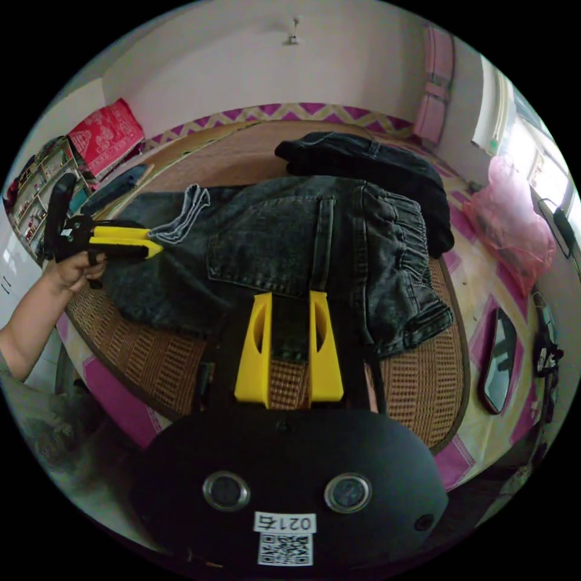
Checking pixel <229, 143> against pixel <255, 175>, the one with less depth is pixel <255, 175>.
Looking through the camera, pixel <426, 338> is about seventeen centimetres away.
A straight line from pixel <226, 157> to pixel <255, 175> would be thirty-one centimetres long.
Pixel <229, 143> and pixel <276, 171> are sixty-two centimetres apart.
